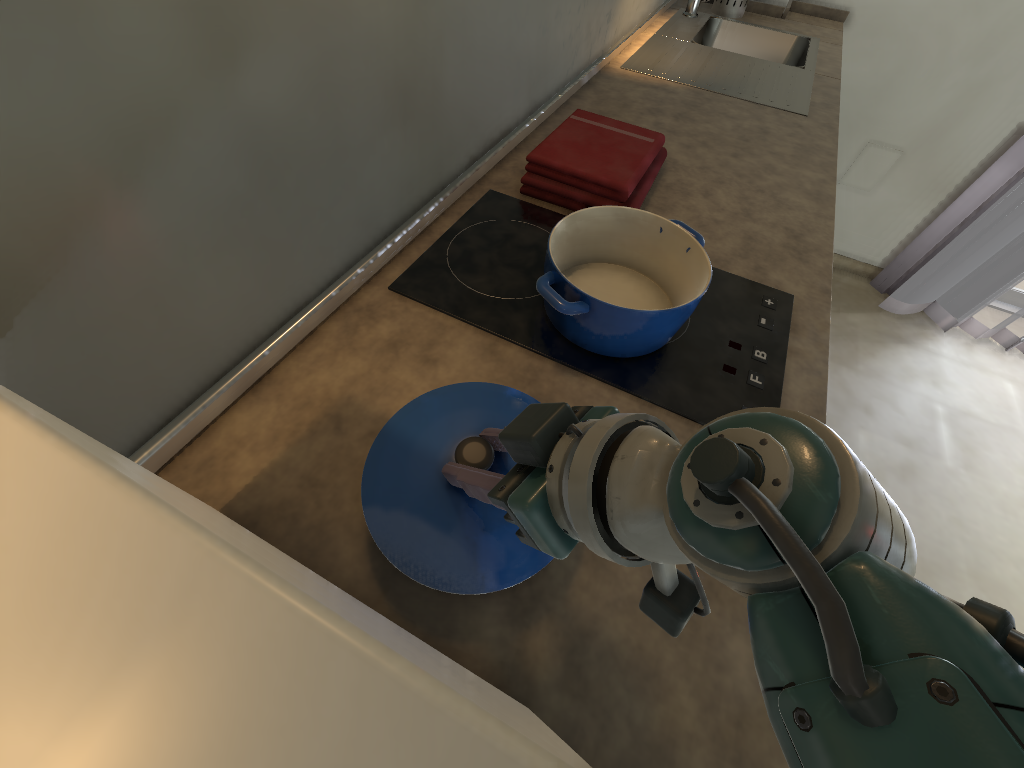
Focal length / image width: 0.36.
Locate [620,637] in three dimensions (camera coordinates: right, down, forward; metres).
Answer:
(0.090, 0.211, 0.334)

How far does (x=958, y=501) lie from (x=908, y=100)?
1550 mm

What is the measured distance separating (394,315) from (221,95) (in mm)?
258

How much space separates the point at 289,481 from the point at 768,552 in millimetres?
402

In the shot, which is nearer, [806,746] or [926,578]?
[806,746]

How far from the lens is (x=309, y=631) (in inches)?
4.16

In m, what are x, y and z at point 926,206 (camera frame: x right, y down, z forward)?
(1.858, -0.796, 1.803)

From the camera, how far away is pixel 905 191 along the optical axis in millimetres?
1798

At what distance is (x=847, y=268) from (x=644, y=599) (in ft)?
8.681

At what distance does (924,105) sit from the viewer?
1.588 meters

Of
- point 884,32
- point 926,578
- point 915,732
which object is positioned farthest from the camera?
point 884,32

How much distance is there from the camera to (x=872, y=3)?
4.809 feet

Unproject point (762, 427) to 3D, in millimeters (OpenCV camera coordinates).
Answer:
(79, 14, 127)

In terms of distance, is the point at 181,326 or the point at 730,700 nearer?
the point at 730,700

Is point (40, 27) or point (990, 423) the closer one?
point (40, 27)

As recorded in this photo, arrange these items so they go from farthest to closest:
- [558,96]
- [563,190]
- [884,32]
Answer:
[884,32] → [558,96] → [563,190]

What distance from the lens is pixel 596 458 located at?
17.2cm

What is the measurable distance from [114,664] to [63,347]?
314mm

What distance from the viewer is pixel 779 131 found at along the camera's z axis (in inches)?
36.37

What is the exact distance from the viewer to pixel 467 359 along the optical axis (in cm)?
48.7

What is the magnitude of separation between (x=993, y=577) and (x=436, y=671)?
1.999 m

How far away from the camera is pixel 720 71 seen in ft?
3.655

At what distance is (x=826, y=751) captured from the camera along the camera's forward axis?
8.5 cm
